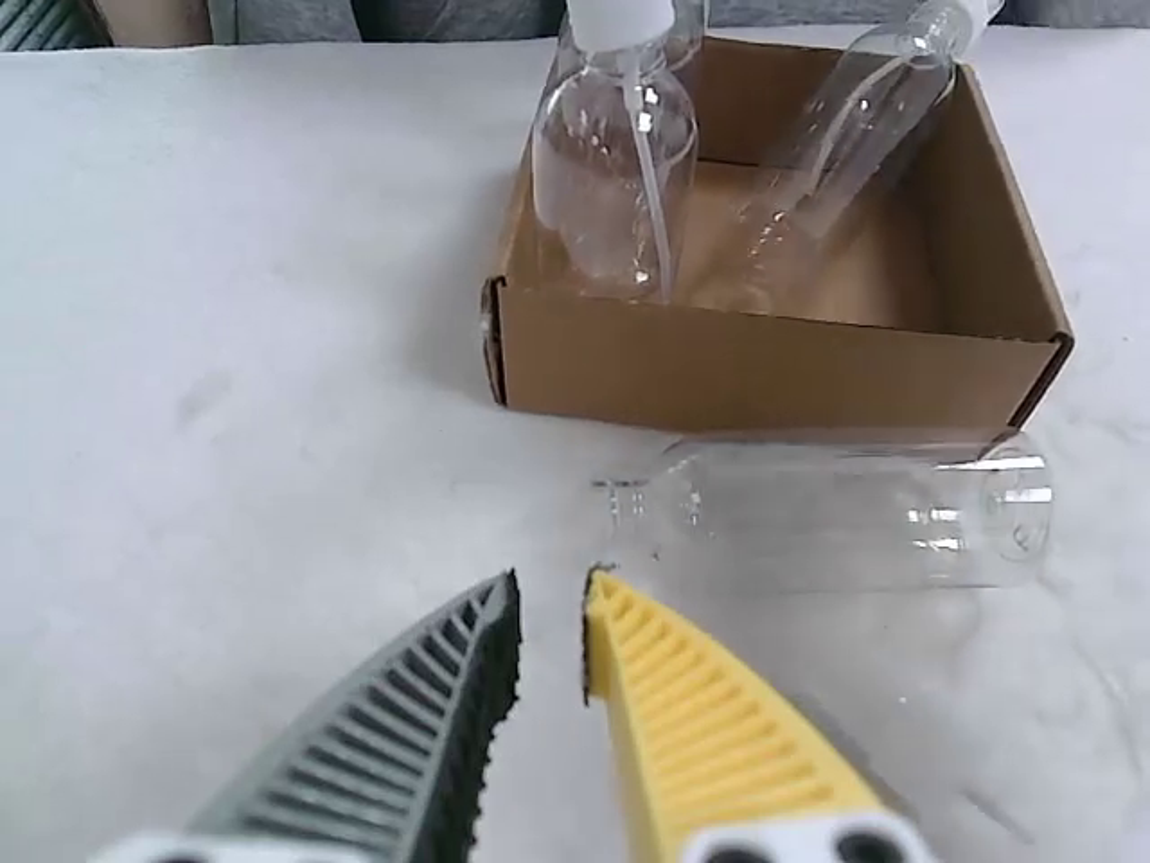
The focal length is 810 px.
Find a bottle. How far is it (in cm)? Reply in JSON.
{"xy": [816, 184], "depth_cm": 31.6}
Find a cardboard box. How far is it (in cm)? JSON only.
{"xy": [931, 349], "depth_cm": 21.3}
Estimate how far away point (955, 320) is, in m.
0.264
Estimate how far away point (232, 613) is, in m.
0.201
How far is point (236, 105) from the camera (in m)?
0.353
